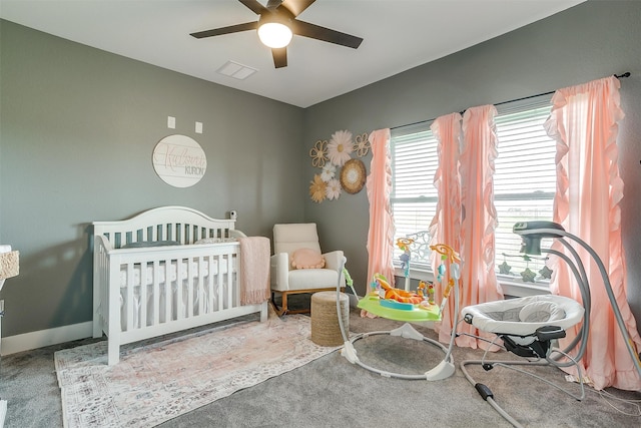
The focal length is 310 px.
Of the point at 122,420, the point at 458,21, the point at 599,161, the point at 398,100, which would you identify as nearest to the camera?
the point at 122,420

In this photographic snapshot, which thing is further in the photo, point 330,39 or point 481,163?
point 481,163

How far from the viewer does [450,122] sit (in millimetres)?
2824

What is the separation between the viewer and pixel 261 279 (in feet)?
9.97

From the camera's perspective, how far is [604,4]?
211 centimetres

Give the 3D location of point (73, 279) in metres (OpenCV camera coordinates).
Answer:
(-2.18, 0.58, 2.74)

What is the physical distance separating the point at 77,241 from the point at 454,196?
11.0ft

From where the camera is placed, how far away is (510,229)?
258 cm

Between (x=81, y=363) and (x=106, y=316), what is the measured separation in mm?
340

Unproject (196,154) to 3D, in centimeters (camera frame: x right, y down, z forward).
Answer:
(-138, -66, 346)

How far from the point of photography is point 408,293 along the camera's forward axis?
2443 millimetres

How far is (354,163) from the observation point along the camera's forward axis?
3768 mm

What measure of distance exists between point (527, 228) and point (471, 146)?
1.02 metres

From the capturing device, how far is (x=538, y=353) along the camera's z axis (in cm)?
177

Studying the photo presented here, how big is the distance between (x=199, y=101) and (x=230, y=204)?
1.21 meters

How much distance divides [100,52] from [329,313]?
3135mm

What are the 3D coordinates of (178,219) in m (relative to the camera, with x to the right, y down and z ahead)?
(-1.48, 0.05, 3.25)

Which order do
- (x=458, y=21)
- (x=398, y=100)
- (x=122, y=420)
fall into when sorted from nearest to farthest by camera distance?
(x=122, y=420)
(x=458, y=21)
(x=398, y=100)

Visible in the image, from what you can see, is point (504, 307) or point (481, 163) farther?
point (481, 163)

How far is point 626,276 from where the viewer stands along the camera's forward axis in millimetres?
2002

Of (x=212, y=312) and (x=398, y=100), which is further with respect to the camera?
(x=398, y=100)

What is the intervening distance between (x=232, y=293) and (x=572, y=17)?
3497 millimetres

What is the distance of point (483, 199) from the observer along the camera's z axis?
2559 millimetres
